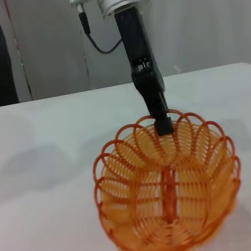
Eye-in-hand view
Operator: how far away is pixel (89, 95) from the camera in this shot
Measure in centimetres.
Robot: approx. 75.1cm
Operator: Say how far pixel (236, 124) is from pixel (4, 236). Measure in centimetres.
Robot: approx. 40.9cm
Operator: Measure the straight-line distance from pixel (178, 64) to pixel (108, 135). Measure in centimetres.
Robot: approx. 95.0cm
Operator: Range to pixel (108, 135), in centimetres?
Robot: approx. 60.5cm
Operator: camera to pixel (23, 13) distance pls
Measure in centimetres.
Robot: approx. 172.1cm
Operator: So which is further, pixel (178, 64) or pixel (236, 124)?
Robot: pixel (178, 64)
